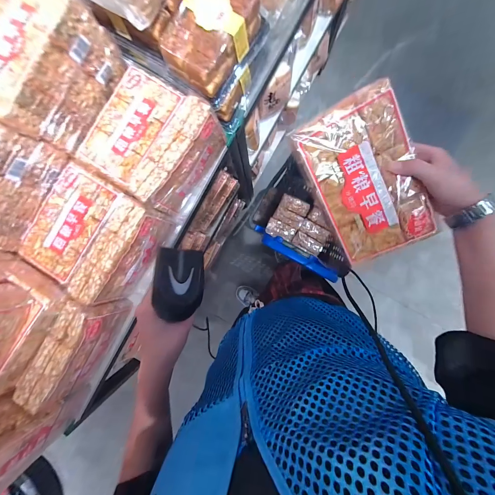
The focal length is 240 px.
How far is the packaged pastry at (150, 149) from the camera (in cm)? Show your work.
Endpoints: (102, 108), (205, 172)
True span ~ 27.3 cm
Span in pixels = sqrt((205 - 102)**2 + (172 - 108)**2) = 121 px
Distance from the camera = focal length * true span / span in pixels = 240 * 27.3 / 121 = 54.1 cm
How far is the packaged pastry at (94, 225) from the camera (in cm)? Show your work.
Endpoints: (37, 212), (143, 274)
True span ~ 27.9 cm
Span in pixels = sqrt((143 - 37)**2 + (274 - 212)**2) = 123 px
Distance from the camera = focal length * true span / span in pixels = 240 * 27.9 / 123 = 54.4 cm
